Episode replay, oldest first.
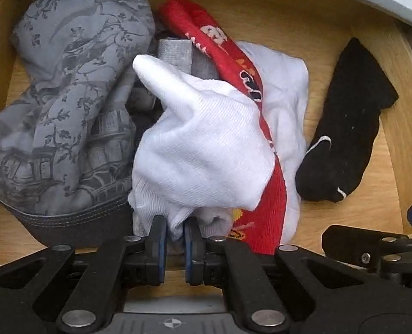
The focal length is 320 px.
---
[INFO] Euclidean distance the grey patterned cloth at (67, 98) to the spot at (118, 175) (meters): 0.046
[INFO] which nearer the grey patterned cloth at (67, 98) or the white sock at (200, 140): white sock
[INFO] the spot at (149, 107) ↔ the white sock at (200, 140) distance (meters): 0.076
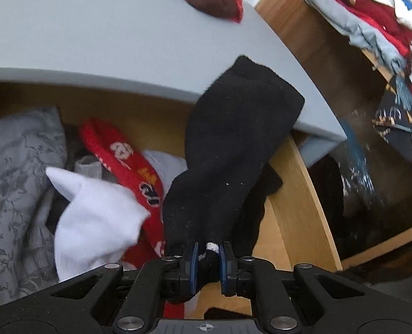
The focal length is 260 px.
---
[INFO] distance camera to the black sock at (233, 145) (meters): 0.175
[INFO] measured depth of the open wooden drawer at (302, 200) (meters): 0.295
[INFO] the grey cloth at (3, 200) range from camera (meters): 0.119
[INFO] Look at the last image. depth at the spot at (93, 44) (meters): 0.153
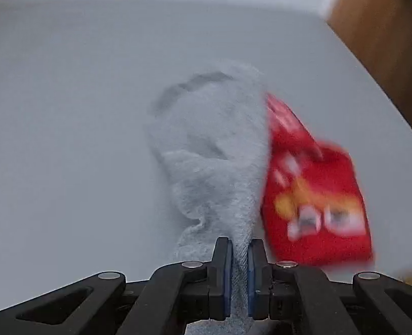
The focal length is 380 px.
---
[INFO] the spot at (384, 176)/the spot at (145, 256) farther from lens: spot at (384, 176)
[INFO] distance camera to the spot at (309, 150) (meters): 0.249
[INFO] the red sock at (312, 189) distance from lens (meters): 0.236
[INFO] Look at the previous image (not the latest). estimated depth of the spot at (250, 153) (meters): 0.180
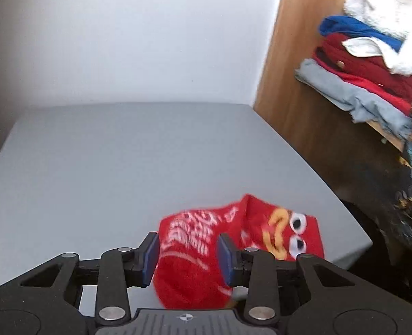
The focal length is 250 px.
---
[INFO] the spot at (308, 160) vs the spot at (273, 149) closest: spot at (273, 149)
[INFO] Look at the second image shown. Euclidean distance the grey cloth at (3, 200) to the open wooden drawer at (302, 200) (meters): 0.294
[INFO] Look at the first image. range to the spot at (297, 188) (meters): 0.222
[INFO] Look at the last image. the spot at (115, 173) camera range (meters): 0.269
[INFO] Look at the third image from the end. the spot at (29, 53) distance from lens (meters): 0.122
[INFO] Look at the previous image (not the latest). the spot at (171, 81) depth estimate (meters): 0.306
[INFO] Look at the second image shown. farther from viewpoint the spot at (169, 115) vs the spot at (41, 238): spot at (169, 115)
